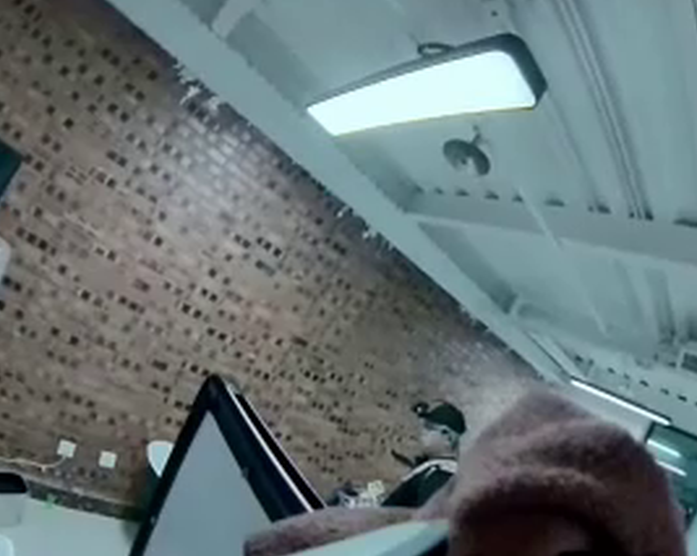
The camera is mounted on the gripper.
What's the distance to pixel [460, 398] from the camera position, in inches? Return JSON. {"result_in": 141.1}
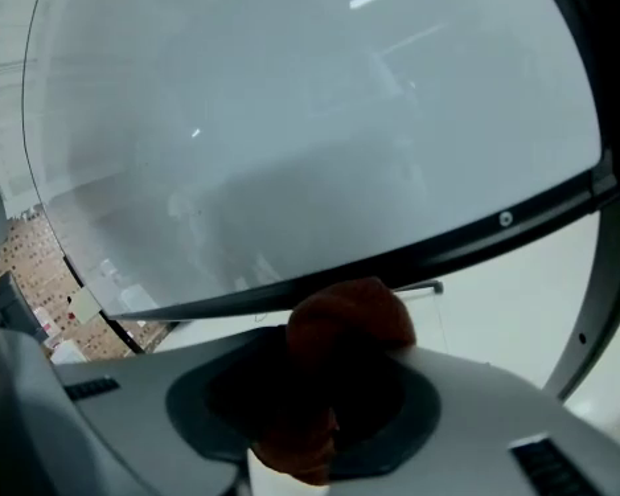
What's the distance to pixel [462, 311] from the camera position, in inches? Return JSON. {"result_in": 31.9}
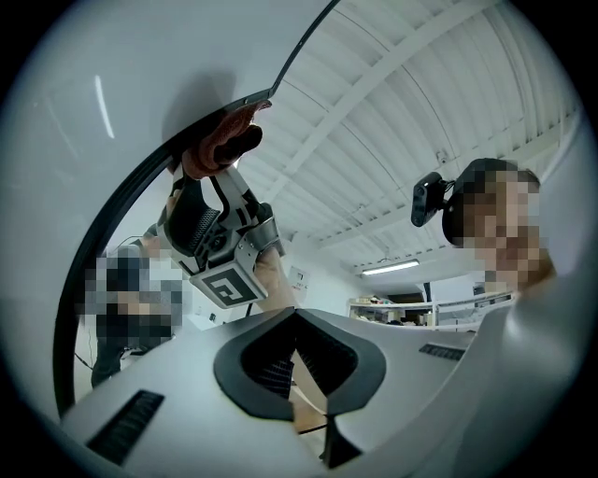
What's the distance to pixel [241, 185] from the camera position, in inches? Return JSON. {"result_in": 6.1}
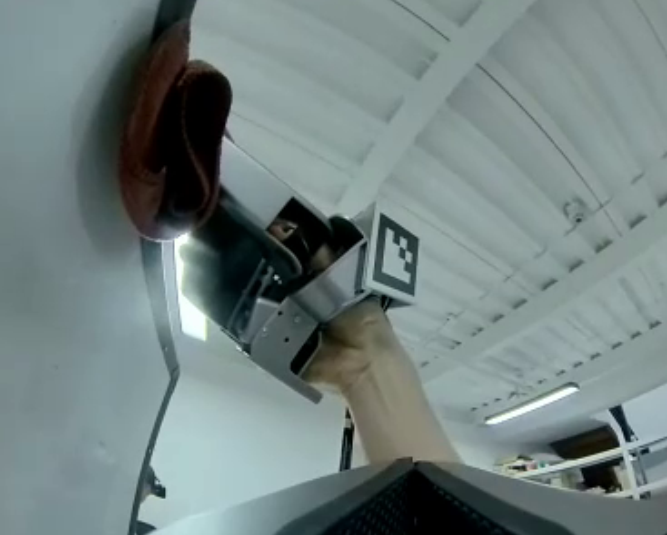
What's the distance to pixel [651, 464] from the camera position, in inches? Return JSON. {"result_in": 50.9}
